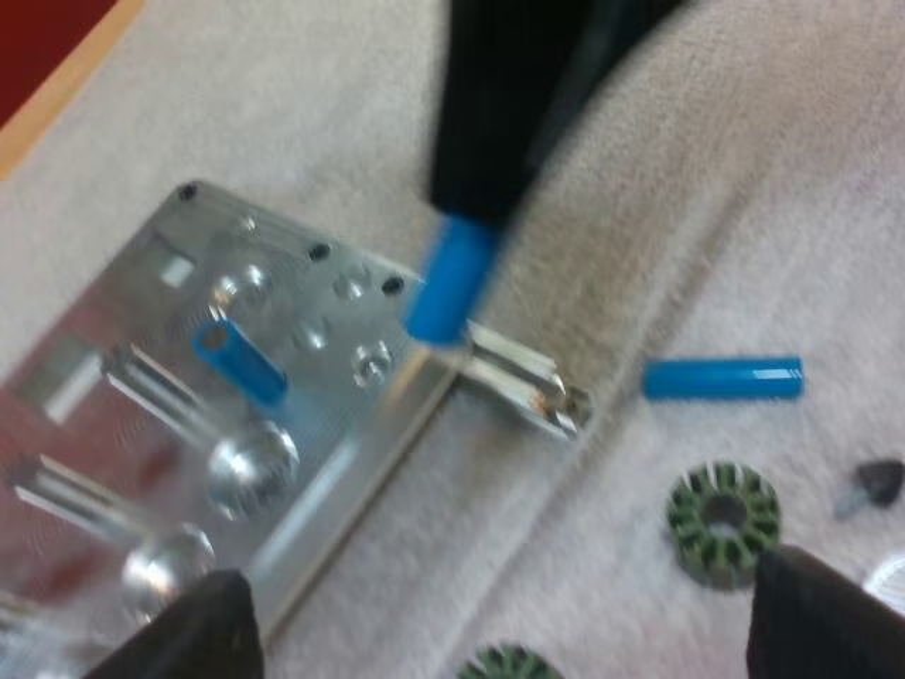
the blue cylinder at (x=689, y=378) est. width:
1.6 centimetres
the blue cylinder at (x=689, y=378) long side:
6.5 centimetres
